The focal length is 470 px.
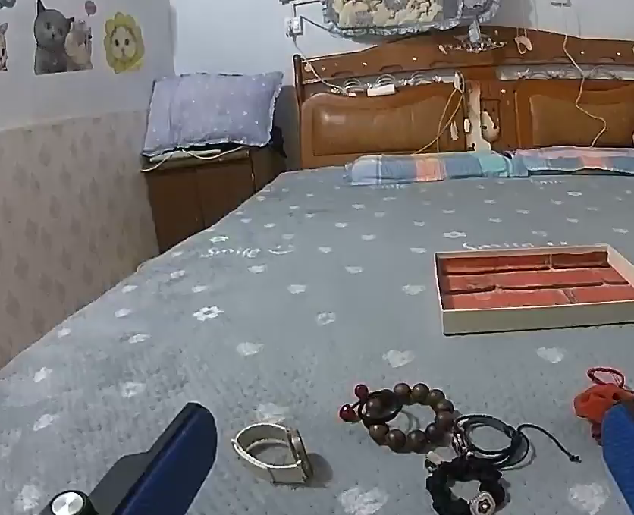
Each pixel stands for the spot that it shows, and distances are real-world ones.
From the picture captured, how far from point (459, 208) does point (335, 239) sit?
1.278ft

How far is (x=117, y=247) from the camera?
6.599 feet

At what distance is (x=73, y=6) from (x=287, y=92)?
1.179 meters

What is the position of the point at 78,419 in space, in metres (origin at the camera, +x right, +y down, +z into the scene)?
(-0.296, 0.186, 0.490)

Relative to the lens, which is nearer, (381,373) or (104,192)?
(381,373)

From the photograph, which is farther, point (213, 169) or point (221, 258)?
point (213, 169)

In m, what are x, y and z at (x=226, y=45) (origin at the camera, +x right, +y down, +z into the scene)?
(-0.532, -1.143, 2.347)

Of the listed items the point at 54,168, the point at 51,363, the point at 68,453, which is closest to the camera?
the point at 68,453

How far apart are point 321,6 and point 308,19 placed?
9.4 centimetres

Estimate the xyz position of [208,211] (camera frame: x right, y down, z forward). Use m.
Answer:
(-0.516, -0.218, 2.183)

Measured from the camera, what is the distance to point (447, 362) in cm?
53.8

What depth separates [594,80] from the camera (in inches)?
73.46

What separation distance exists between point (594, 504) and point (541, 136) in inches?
77.24

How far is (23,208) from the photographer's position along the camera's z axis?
4.789 ft

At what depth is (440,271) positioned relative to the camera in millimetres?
804

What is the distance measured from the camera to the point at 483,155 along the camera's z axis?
1732mm

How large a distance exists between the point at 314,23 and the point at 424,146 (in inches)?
34.81

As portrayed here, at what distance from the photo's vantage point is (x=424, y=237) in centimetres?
103.2

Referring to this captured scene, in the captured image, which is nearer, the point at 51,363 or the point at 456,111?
the point at 51,363

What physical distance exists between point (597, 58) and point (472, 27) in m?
0.669

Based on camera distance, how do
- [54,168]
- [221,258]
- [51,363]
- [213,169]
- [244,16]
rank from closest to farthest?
[51,363] → [221,258] → [54,168] → [213,169] → [244,16]

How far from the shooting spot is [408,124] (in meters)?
2.061

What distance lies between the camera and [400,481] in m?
0.367
